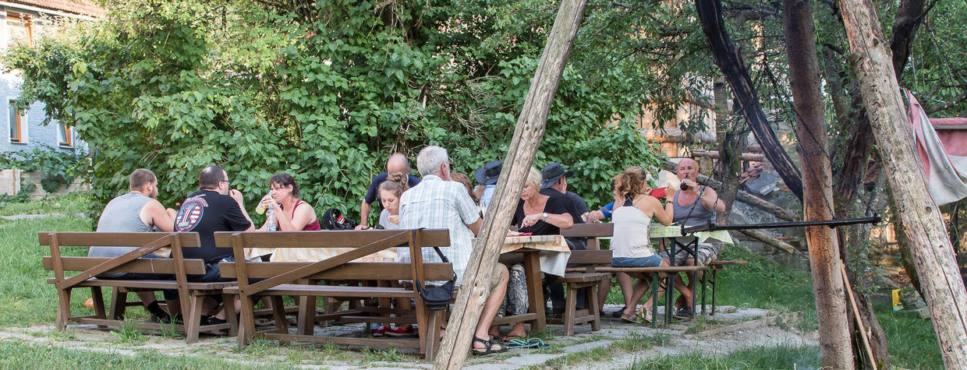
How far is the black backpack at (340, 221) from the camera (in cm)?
698.8
